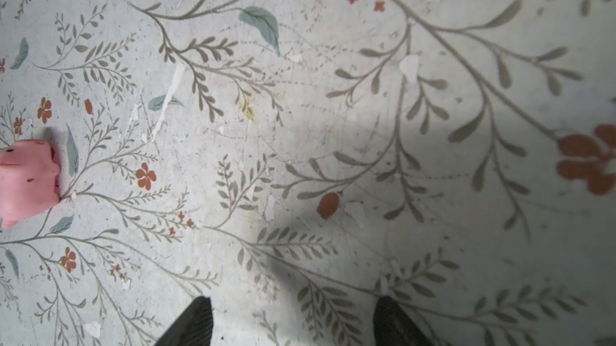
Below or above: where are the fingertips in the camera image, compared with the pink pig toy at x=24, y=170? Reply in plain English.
The fingertips appear below the pink pig toy at x=24, y=170 in the camera image.
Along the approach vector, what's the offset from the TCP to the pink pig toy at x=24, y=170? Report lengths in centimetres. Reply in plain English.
The gripper's remaining advance to be level with the pink pig toy at x=24, y=170 is 7.5 centimetres.
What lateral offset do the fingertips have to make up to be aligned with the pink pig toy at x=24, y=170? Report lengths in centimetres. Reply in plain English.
The TCP must translate sideways to align with the pink pig toy at x=24, y=170, by 15.6 centimetres to the left.
